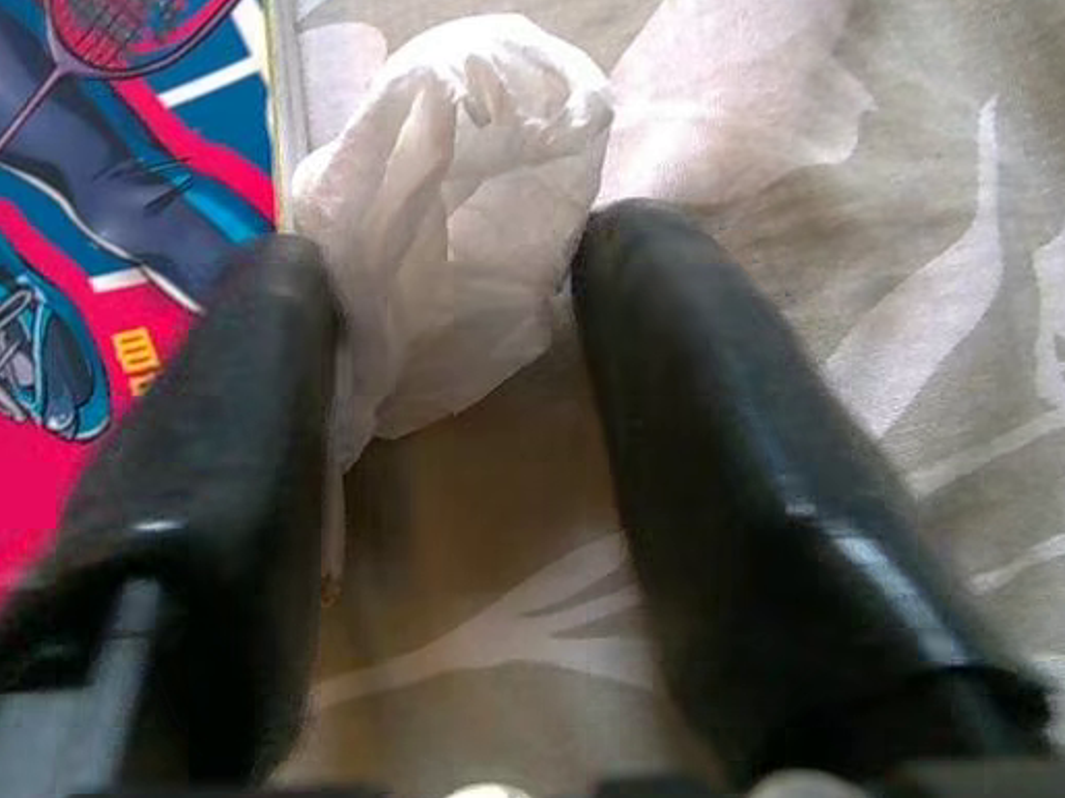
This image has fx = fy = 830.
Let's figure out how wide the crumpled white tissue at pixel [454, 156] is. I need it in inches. 1.2
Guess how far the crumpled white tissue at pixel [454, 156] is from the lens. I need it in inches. 3.5
